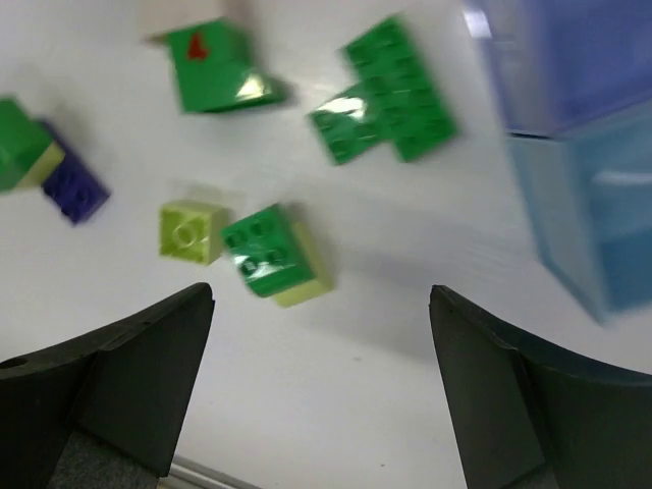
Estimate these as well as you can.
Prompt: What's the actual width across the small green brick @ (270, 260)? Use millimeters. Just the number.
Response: 34

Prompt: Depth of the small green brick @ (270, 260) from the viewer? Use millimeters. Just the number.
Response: 208

